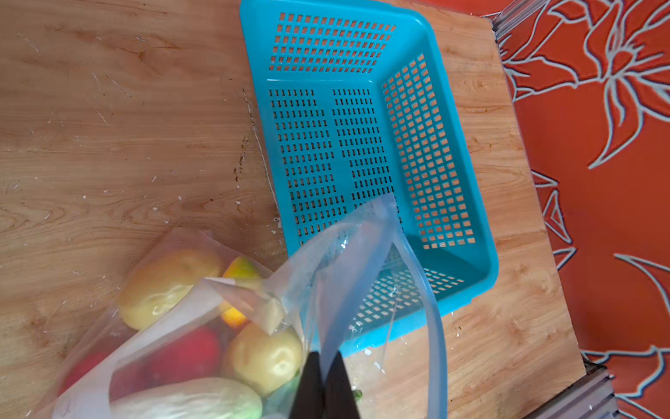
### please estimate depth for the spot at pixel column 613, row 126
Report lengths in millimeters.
557 millimeters

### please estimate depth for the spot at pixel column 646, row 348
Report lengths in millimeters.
559 millimeters

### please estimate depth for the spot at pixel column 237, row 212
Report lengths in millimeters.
342 millimeters

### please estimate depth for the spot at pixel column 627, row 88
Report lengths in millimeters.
534 millimeters

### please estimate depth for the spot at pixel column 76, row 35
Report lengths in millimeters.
296 millimeters

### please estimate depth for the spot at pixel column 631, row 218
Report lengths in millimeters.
552 millimeters

